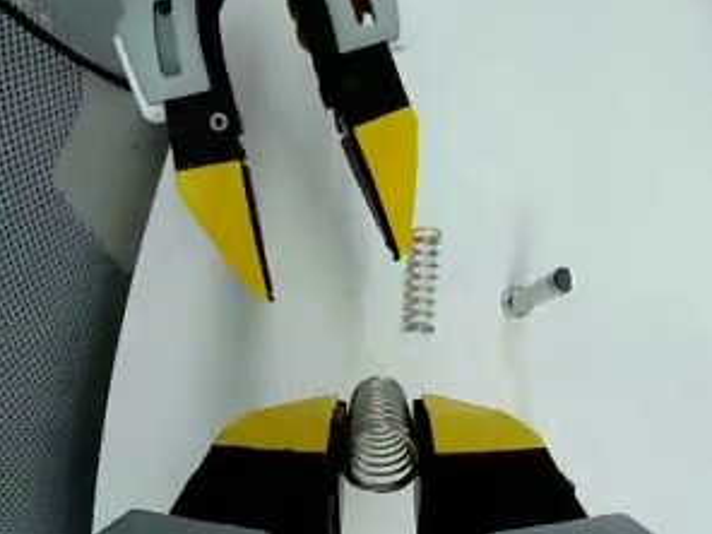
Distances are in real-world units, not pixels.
Input: Now find how far pixel (580, 330) is from pixel (381, 402).
Output: I get 6.7 in.
Input: What depth would a depth sensor at the camera report for pixel (590, 186)?
Output: It's roughly 10.8 in from the lens.
Input: Pixel (532, 152) — depth?
Output: Its depth is about 10.9 in.
Input: How far away does pixel (381, 402) sit from the point where this was shot?
Output: Around 5.0 in.
Input: How far does pixel (532, 152) sit from pixel (691, 508)?
Output: ~9.5 in
Input: Report the point-to-point distance between pixel (590, 186) and pixel (301, 80).
Output: Roughly 7.2 in in a straight line.
Input: the depth at pixel (636, 205)?
Output: 10.7 in, roughly.
